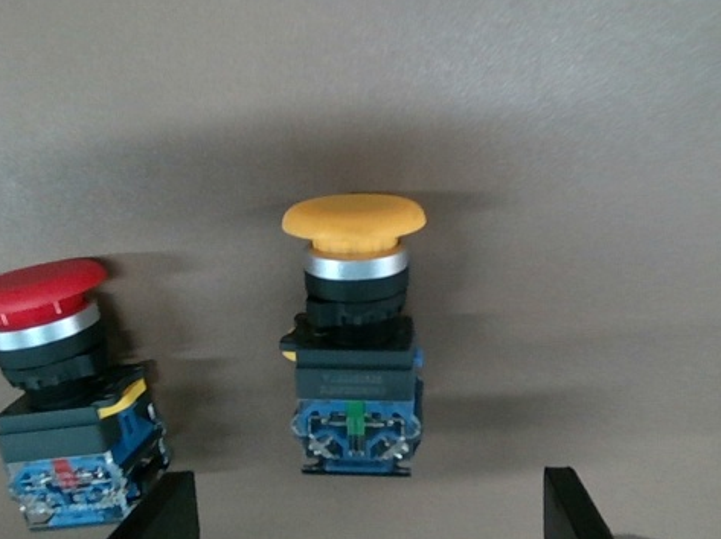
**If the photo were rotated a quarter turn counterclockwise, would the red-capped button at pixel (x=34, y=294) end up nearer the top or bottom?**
Bottom

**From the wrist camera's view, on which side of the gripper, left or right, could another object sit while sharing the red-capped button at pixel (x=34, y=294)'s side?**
Left

